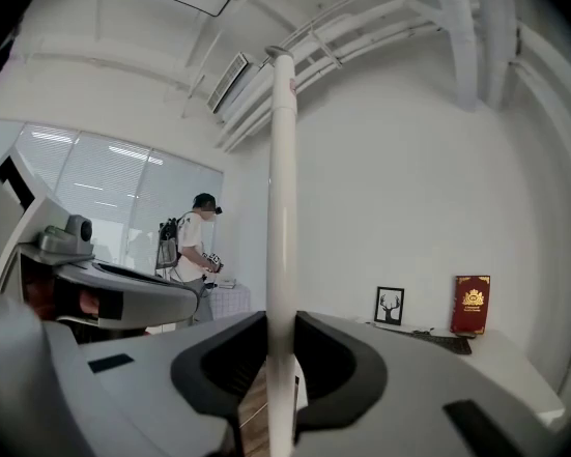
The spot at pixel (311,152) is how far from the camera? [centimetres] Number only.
138.3
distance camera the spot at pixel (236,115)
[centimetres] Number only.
165.2
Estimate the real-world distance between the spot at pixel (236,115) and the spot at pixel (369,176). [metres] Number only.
1.701
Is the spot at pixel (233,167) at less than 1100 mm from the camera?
nope
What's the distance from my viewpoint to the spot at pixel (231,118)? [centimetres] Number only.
170.8
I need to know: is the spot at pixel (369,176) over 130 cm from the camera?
nope
